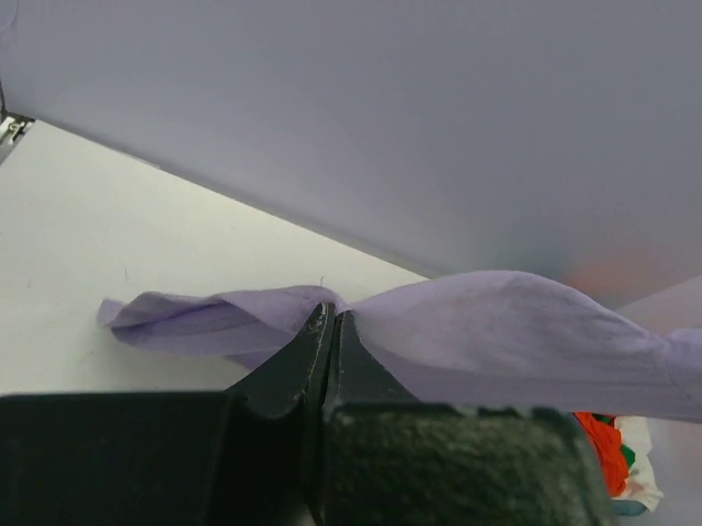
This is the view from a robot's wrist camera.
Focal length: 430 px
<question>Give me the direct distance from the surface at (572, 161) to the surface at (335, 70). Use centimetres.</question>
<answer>approximately 36.2 cm</answer>
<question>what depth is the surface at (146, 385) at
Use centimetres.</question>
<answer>approximately 52.7 cm</answer>
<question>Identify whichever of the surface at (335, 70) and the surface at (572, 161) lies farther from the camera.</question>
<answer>the surface at (572, 161)</answer>
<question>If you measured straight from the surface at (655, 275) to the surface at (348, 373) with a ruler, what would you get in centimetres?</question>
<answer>approximately 98.2 cm</answer>
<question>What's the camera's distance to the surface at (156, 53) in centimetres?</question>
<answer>approximately 51.4 cm</answer>
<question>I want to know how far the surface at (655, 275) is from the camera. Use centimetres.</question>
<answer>approximately 85.4 cm</answer>
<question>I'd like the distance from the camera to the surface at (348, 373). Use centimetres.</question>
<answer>approximately 8.7 cm</answer>
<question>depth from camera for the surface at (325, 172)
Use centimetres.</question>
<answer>approximately 66.6 cm</answer>
